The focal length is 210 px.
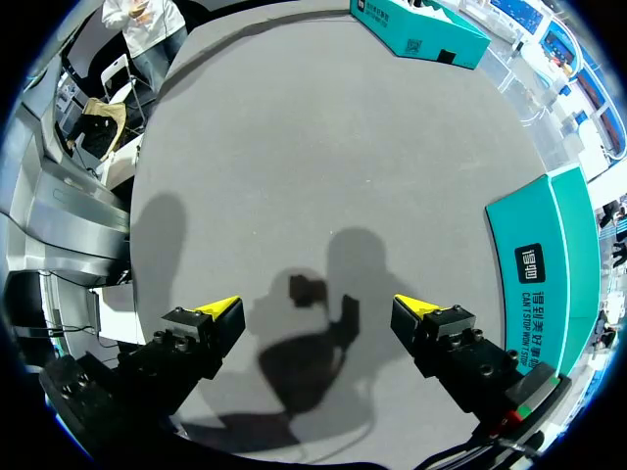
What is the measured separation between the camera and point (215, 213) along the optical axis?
0.883 feet

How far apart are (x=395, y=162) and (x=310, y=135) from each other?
133 mm

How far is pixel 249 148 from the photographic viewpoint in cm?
29.2

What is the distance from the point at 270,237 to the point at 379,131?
229 mm

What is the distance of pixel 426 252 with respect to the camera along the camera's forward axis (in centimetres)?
25.1

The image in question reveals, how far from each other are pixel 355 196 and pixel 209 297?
241mm

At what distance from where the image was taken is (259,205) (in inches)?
10.65

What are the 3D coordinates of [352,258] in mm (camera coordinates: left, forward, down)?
(-42, 252, 40)

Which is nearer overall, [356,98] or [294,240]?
[294,240]

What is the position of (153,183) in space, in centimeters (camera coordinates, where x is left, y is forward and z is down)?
(29.9, 28.5, -7.6)

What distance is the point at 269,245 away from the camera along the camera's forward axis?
258 mm

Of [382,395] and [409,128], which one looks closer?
[382,395]

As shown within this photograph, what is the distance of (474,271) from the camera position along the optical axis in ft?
0.792

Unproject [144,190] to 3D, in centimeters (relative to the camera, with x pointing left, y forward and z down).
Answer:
(32.2, 28.2, -6.5)

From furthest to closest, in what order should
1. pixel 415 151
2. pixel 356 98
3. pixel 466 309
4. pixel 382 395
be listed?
pixel 356 98
pixel 415 151
pixel 466 309
pixel 382 395

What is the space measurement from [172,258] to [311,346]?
234 millimetres

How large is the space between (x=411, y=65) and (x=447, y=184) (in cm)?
32.4

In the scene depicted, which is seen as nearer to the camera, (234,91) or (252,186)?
(252,186)

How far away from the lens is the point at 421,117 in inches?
11.93

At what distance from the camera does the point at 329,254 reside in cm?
25.4

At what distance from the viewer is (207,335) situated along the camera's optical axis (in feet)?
0.210

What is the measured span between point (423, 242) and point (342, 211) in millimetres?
119

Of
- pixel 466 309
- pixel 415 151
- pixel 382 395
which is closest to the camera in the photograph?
pixel 382 395
